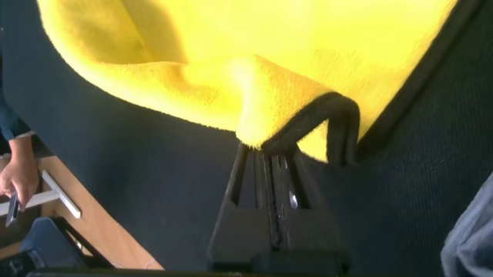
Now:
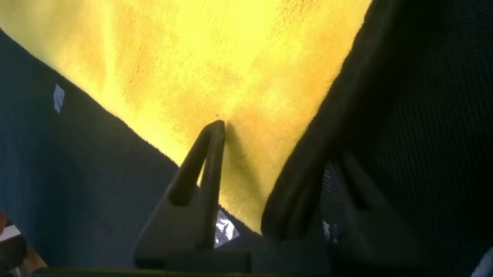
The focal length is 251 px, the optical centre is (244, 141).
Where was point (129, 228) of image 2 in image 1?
[193, 165]
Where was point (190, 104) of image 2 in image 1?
[275, 49]
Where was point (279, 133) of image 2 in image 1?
[351, 68]
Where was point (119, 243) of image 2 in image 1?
[181, 179]
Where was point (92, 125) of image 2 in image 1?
hidden
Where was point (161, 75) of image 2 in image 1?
[250, 27]
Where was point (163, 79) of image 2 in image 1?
[252, 30]
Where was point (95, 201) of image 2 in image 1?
[161, 144]
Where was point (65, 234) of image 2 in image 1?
[125, 176]
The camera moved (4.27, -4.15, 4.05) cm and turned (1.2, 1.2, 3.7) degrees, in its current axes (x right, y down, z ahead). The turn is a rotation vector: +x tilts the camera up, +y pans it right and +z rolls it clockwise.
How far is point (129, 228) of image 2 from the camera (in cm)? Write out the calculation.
Same point in image 1: (193, 165)
Lens distortion: small
Corrected for the turn = (193, 165) rotated by (-1.2, -1.2, -3.7) degrees = (189, 174)
Parallax in x = 189 - 129 = 60 px
Pixels from centre = 189 - 244 = -55 px
Depth = (focal length * move right - pixels from centre * move ahead) / parallax = (251 * 4.27 - (-55) * 4.05) / 60 = (1071.77 - (-222.75)) / 60 = 1294.52 / 60 = 21.6 cm
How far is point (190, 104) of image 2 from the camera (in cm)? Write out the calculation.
Same point in image 1: (275, 49)
Lens distortion: small
Corrected for the turn = (275, 49) rotated by (-1.2, -1.2, -3.7) degrees = (264, 53)
Parallax in x = 264 - 190 = 74 px
Pixels from centre = 264 - 244 = 20 px
Depth = (focal length * move right - pixels from centre * move ahead) / parallax = (251 * 4.27 - 20 * 4.05) / 74 = (1071.77 - 81) / 74 = 990.77 / 74 = 13.4 cm
